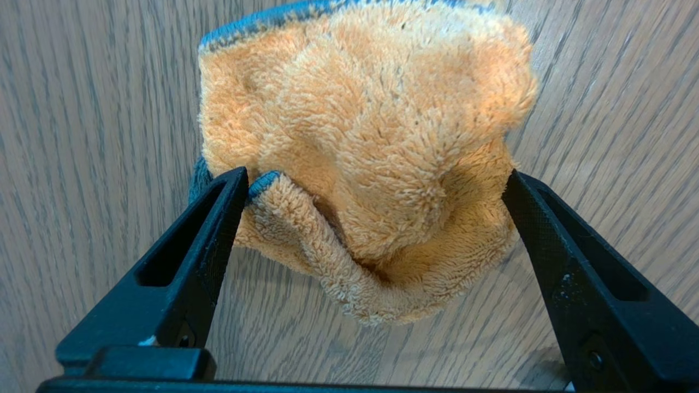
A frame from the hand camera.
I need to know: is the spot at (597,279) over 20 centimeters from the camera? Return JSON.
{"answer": false}
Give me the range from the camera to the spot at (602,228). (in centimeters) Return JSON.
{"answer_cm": 14.0}
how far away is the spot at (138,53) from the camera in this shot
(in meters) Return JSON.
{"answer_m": 0.121}
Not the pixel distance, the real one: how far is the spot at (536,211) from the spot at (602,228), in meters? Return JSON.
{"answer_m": 0.068}
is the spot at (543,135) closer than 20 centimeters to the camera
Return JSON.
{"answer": true}
